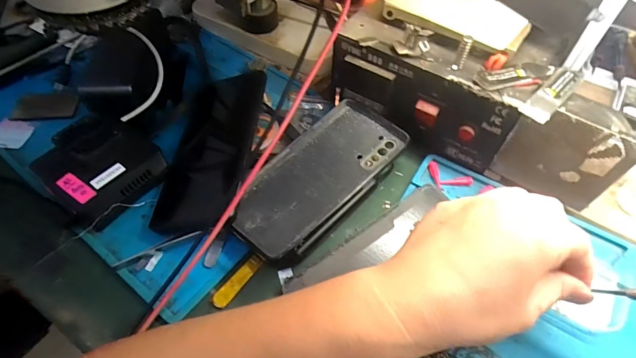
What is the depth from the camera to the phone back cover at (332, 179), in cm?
30.9
